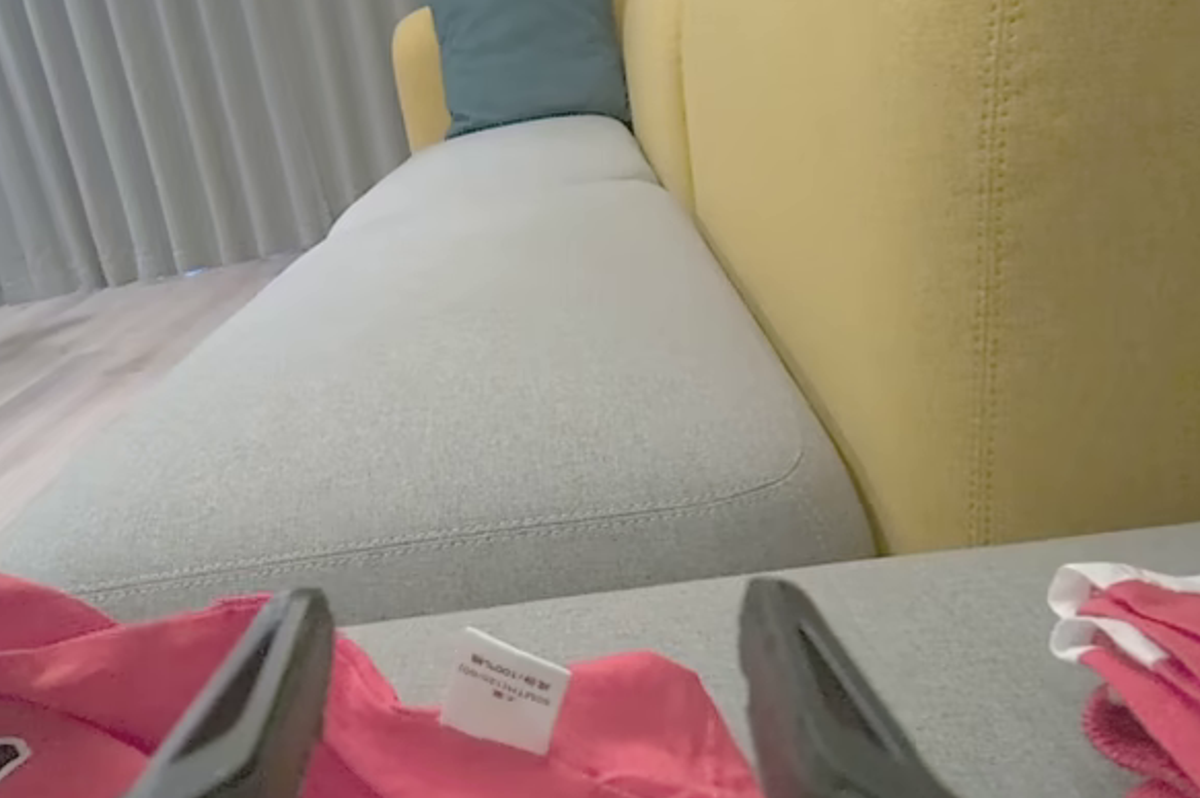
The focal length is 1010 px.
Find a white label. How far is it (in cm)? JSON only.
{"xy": [507, 687], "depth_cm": 22.6}
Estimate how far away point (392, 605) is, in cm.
55.6
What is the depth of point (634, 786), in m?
0.235
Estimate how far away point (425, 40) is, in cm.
264.5
